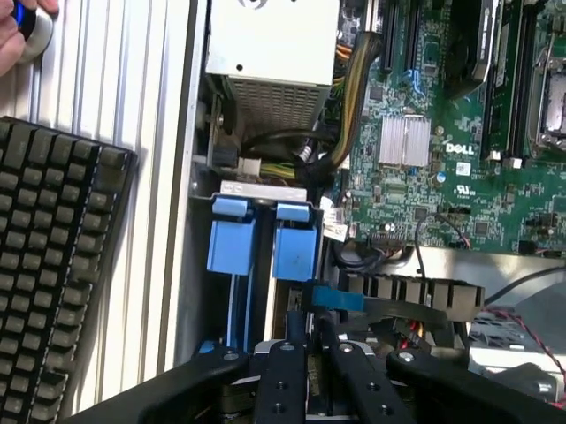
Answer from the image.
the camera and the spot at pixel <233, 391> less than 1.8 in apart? No.
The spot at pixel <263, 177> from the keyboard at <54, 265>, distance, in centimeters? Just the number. 21.0
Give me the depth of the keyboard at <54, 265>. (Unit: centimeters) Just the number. 30.7
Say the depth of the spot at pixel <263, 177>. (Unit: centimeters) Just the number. 25.5
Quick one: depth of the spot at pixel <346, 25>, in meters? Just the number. 0.316
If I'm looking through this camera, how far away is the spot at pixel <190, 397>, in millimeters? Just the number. 87
